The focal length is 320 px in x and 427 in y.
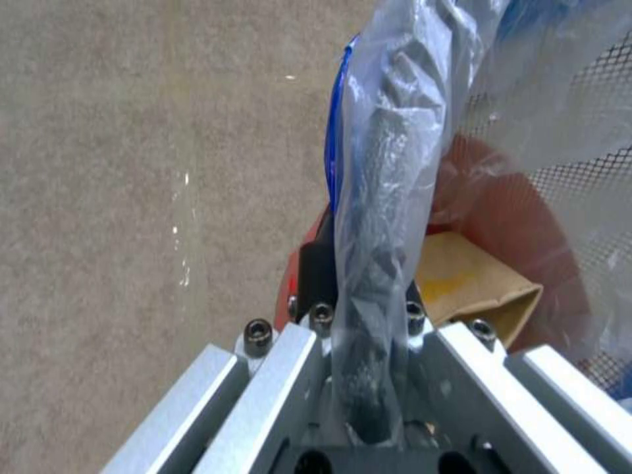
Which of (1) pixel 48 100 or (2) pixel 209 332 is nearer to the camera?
(2) pixel 209 332

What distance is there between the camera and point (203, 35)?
652mm

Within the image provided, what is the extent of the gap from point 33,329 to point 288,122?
17.29 inches

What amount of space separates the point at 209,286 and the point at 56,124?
0.324 m

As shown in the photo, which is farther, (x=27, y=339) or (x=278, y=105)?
(x=278, y=105)

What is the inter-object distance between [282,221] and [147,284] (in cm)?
20.6

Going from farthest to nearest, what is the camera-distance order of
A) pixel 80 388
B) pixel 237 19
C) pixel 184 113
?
1. pixel 237 19
2. pixel 184 113
3. pixel 80 388

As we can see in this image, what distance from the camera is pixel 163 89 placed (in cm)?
57.7

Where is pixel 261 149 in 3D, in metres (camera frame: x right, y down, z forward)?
(-0.096, -0.113, 0.567)

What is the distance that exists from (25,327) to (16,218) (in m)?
0.125

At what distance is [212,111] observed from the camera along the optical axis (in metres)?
0.578

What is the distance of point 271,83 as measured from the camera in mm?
635

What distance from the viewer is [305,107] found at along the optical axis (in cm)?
62.7

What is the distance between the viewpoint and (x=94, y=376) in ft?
1.276

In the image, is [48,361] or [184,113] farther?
[184,113]

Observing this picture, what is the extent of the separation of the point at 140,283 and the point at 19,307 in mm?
138

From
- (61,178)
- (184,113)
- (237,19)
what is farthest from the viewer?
(237,19)

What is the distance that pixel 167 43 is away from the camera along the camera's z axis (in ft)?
2.050

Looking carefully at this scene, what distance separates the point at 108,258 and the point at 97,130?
18.2 cm

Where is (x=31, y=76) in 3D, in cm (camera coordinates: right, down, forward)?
(-47.4, -19.8, 53.2)

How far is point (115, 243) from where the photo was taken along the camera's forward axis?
0.453m

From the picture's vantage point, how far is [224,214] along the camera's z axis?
1.652ft

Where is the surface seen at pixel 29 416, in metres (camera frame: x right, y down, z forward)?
(-0.325, 0.154, 0.361)
